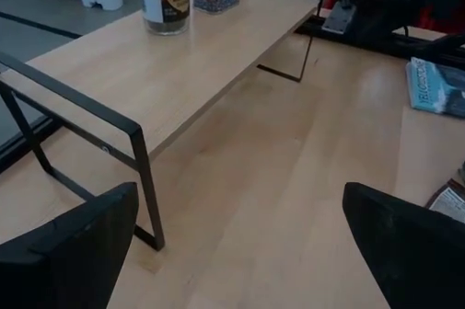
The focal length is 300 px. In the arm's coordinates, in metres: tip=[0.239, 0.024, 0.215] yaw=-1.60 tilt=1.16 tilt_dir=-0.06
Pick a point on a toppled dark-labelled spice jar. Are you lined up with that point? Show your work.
Toppled dark-labelled spice jar: at (163, 5)
Spot straight below the gripper: below the picture
Offset right in the picture ≈ -0.069 m
Offset up in the picture ≈ 0.290 m
Picture right, in the arm's axes = (cos(yaw), sin(yaw)) = (cos(-1.60), sin(-1.60)) = (-0.029, -1.000)
Picture up, in the arm's axes = (-sin(yaw), cos(yaw)) = (1.000, -0.029)
Move = offset right × picture right + offset up × picture up = -0.069 × (-0.029, -1.000) + 0.290 × (1.000, -0.029) = (0.292, 0.061) m
Goal = tip + move = (0.239, 0.024) + (0.292, 0.061) = (0.531, 0.085) m
Length of the move = √(0.292² + 0.061²) = 0.298 m
Lined up (within 0.02 m)? 0.298 ≥ 0.02, so no
